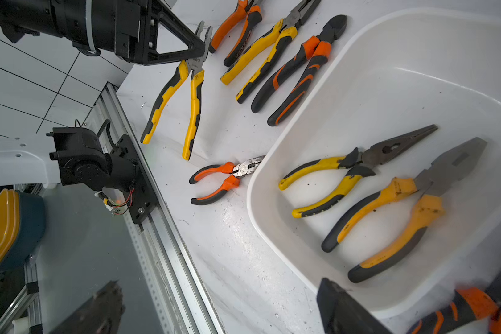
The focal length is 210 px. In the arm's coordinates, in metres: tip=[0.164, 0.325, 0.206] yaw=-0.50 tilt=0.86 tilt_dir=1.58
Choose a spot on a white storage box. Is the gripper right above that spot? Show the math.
White storage box: pixel (432, 66)
Going straight down, the gripper lands at: (287, 262)
Gap right in the image ~ 0.151 m
Gap up in the image ~ 0.182 m
Image right, in the arm's axes = (cos(yaw), sin(yaw)) = (cos(-0.50), sin(-0.50)) = (0.878, -0.479)
Image up, in the arm's axes = (-sin(yaw), cos(yaw)) = (0.479, 0.878)
Move = gap right * image right + gap up * image up = 0.151 * (0.878, -0.479) + 0.182 * (0.479, 0.878) = (0.220, 0.087) m
Goal = tip + move = (0.164, 0.325) + (0.220, 0.087) = (0.384, 0.412) m
Length of the move = sqrt(0.220**2 + 0.087**2) = 0.237 m
Lined up (within 0.02 m)? 0.237 >= 0.02, so no
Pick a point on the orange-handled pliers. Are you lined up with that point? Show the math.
Orange-handled pliers: pixel (243, 169)
Going straight down, the gripper lands at: (287, 262)
Gap right in the image ~ -0.068 m
Gap up in the image ~ 0.113 m
Image right, in the arm's axes = (cos(yaw), sin(yaw)) = (cos(-0.50), sin(-0.50)) = (0.878, -0.479)
Image up, in the arm's axes = (-sin(yaw), cos(yaw)) = (0.479, 0.878)
Move = gap right * image right + gap up * image up = -0.068 * (0.878, -0.479) + 0.113 * (0.479, 0.878) = (-0.006, 0.132) m
Goal = tip + move = (0.164, 0.325) + (-0.006, 0.132) = (0.158, 0.457) m
Length of the move = sqrt((-0.006)**2 + 0.132**2) = 0.132 m
Lined up (within 0.02 m)? 0.132 >= 0.02, so no
